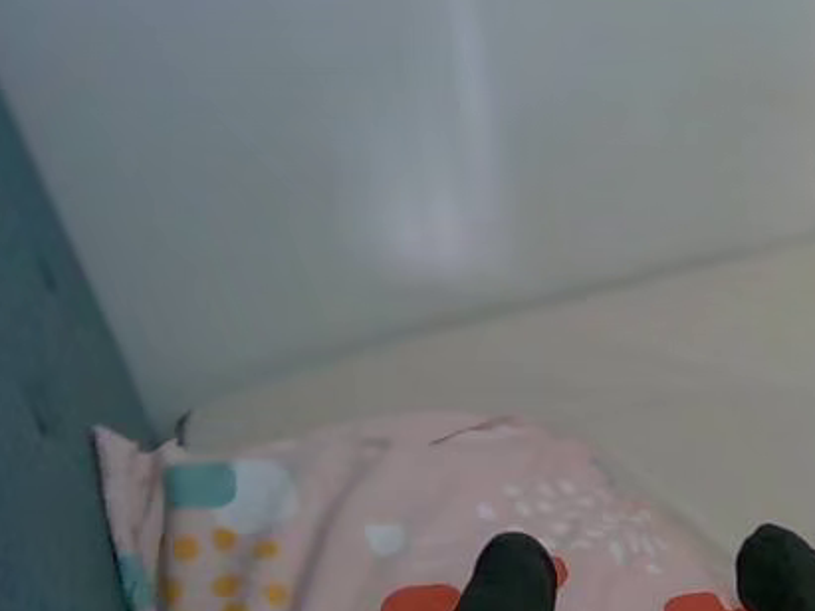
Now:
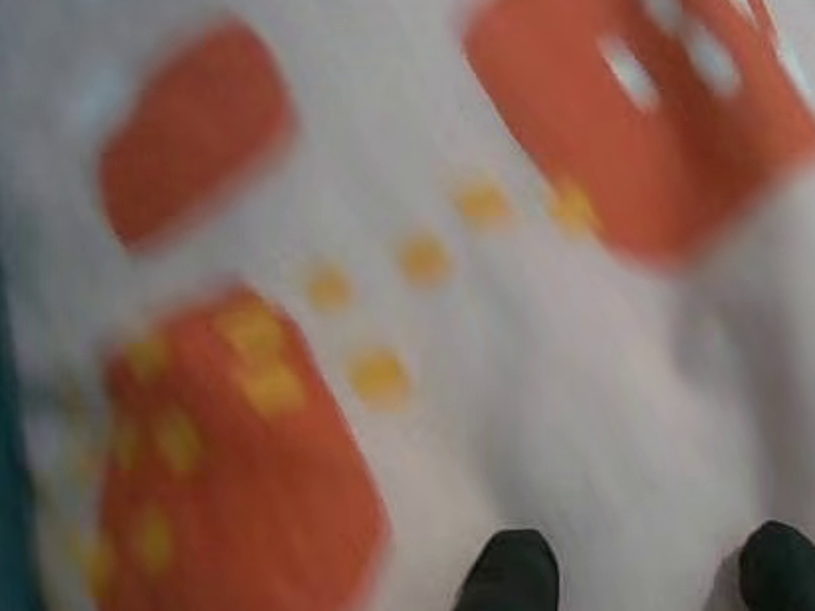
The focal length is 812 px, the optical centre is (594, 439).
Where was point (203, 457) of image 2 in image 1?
out of view
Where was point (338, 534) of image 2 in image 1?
out of view
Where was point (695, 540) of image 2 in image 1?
out of view
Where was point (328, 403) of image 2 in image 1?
out of view
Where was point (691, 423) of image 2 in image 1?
out of view
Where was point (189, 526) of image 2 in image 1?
out of view
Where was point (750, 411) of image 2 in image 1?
out of view
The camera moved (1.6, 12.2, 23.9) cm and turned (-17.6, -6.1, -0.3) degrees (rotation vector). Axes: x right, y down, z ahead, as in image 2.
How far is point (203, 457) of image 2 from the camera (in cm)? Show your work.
Same point in image 1: out of view, so can't triangulate
Depth ≈ 11.0 cm
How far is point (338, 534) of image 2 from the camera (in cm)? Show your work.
Same point in image 1: out of view, so can't triangulate
Depth ≈ 10.7 cm
